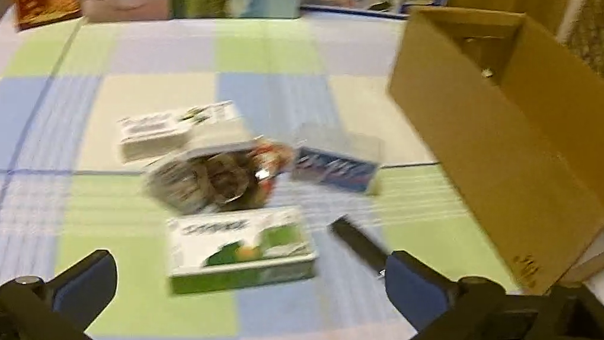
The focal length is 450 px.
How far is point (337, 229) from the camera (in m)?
0.387
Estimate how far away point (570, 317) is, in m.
0.073
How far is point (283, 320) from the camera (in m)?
0.324
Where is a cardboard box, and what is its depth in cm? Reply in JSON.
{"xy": [537, 145], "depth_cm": 31.8}
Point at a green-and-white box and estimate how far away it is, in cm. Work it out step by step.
Position in the image: (235, 249)
Endpoints: (169, 256), (311, 242)
Apparent size = √((311 − 169)² + (256 − 242)²) = 143 px
Actual size ≈ 11.2 cm
Distance from the camera = focal length × actual size / apparent size = 450 × 11.2 / 143 = 35.2 cm
